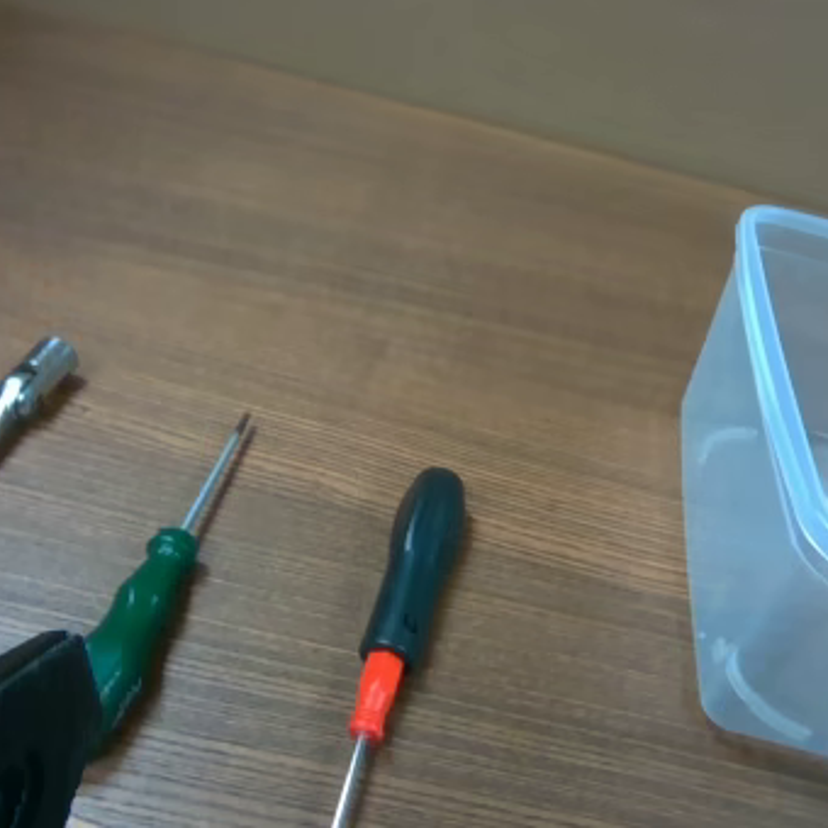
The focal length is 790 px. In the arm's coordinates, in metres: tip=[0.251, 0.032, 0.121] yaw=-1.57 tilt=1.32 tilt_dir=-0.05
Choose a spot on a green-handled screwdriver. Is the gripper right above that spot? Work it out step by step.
Green-handled screwdriver: at (127, 634)
Going straight down, the gripper lands: below the image
Offset right in the image ≈ -0.074 m
Offset up in the image ≈ 0.072 m
Image right, in the arm's axes = (cos(yaw), sin(yaw)) = (cos(-1.57), sin(-1.57)) = (0.001, -1.000)
Image up, in the arm's axes = (-sin(yaw), cos(yaw)) = (1.000, 0.001)
Move = offset right × image right + offset up × image up = -0.074 × (0.001, -1.000) + 0.072 × (1.000, 0.001) = (0.072, 0.074) m
Goal = tip + move = (0.251, 0.032) + (0.072, 0.074) = (0.323, 0.106) m
Distance to move = √(0.072² + 0.074²) = 0.103 m
Lined up (within 0.02 m)? 0.103 ≥ 0.02, so no
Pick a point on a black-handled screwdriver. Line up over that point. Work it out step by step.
Black-handled screwdriver: at (432, 512)
Going straight down, the gripper lands: below the image
Offset right in the image ≈ 0.009 m
Offset up in the image ≈ 0.127 m
Image right, in the arm's axes = (cos(yaw), sin(yaw)) = (cos(-1.57), sin(-1.57)) = (0.001, -1.000)
Image up, in the arm's axes = (-sin(yaw), cos(yaw)) = (1.000, 0.001)
Move = offset right × image right + offset up × image up = 0.009 × (0.001, -1.000) + 0.127 × (1.000, 0.001) = (0.127, -0.009) m
Goal = tip + move = (0.251, 0.032) + (0.127, -0.009) = (0.378, 0.023) m
Distance to move = √(0.127² + (-0.009)²) = 0.127 m
Lined up before moving (within 0.02 m)? 0.127 ≥ 0.02, so no
